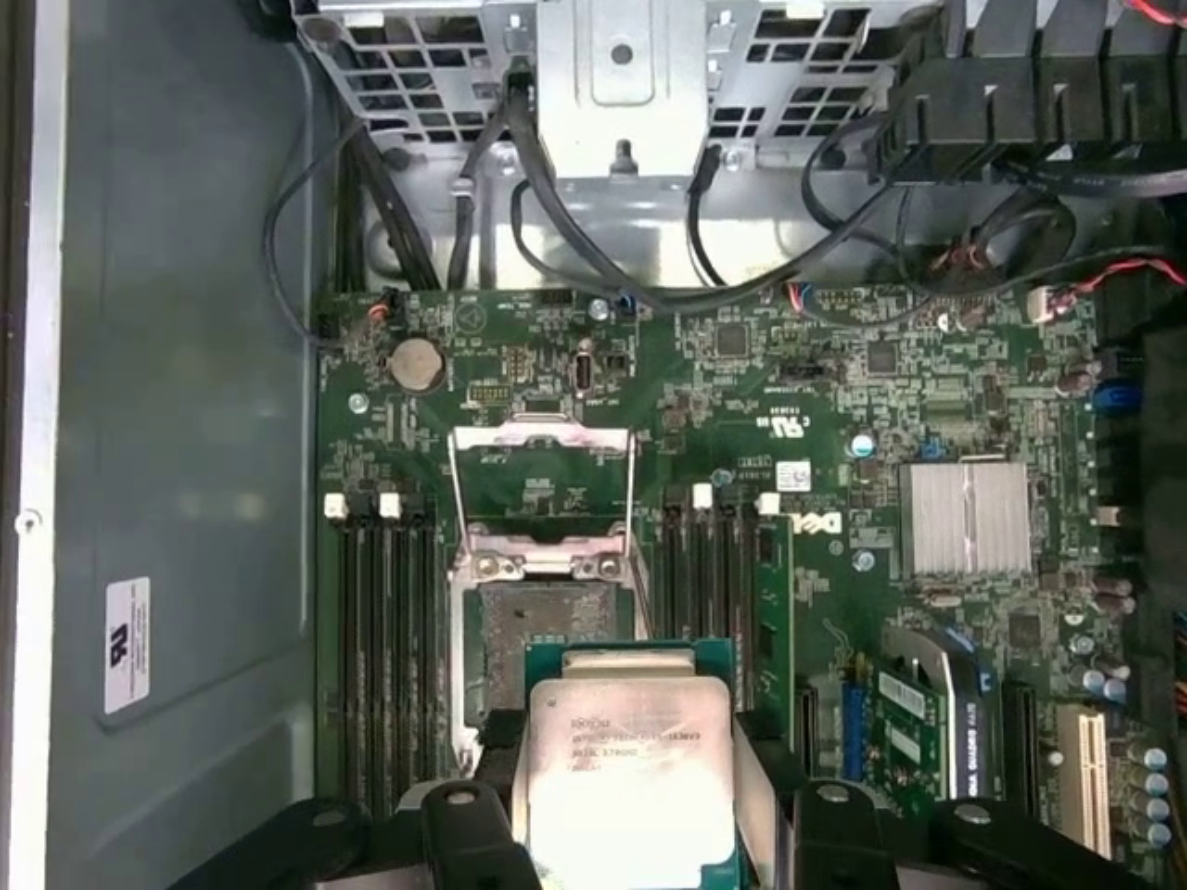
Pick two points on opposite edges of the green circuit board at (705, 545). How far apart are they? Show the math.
Physical size ~ 30.0 cm
Opposite edges: (317, 552), (1096, 538)
Size in the image = sqrt((1096 - 317)**2 + (552 - 538)**2) = 779 px
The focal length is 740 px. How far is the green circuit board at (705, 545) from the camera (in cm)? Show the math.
Depth = focal length * physical size / size in the image = 740 * 30.0 / 779 = 28.5 cm
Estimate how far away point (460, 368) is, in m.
0.288
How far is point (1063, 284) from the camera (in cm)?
28.4
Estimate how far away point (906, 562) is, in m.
0.278
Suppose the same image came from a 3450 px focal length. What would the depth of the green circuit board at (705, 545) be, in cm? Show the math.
Depth = focal length * physical size / size in the image = 3450 * 30.0 / 779 = 132.9 cm
